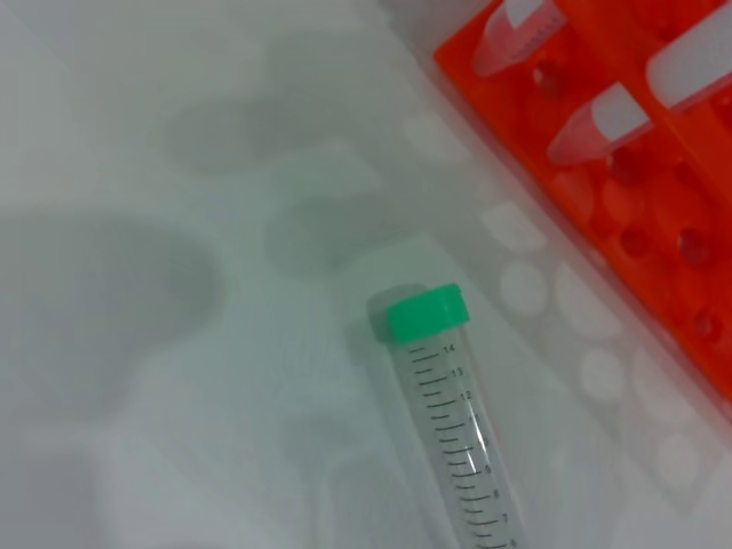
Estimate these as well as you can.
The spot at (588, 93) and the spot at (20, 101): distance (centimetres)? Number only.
16.0
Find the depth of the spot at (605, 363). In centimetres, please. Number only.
21.3
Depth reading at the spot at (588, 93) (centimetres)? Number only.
21.7
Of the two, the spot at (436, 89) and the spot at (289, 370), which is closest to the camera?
spot at (289, 370)
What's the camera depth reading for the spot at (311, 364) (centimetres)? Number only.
17.8
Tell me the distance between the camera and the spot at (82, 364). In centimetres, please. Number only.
15.8
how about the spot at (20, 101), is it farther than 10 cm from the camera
Yep.
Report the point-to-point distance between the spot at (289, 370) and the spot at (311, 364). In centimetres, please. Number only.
0.6
